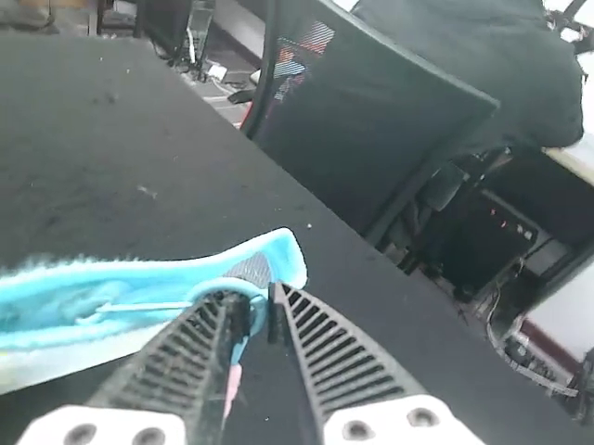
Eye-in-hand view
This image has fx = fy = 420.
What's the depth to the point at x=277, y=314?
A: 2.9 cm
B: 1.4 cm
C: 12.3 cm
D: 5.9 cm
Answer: C
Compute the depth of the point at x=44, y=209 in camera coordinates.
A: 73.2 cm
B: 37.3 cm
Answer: B
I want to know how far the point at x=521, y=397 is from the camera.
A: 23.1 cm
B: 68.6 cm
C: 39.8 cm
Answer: C
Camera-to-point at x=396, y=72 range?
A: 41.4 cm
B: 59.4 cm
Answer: B
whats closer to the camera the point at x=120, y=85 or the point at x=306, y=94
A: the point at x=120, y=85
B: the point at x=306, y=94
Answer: A
